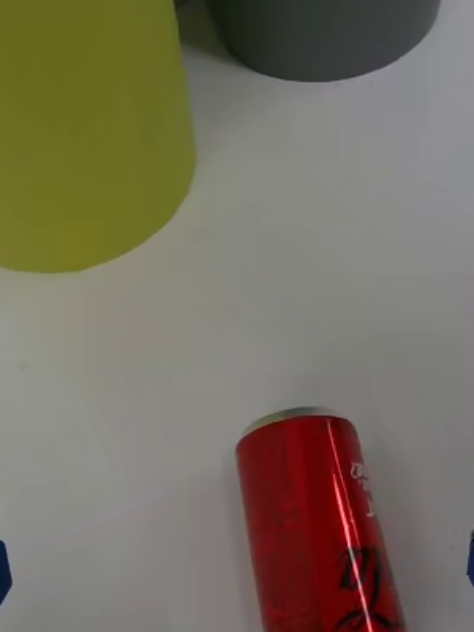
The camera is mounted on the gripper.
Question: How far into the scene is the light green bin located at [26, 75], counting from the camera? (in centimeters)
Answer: 25.4 cm.

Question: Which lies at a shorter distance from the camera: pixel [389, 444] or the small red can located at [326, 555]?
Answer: The small red can located at [326, 555].

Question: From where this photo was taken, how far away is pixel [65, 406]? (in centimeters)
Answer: 32.1 cm.

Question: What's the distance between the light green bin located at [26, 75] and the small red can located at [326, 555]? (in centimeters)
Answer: 21.7 cm.

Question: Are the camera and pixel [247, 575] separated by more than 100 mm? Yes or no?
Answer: Yes.

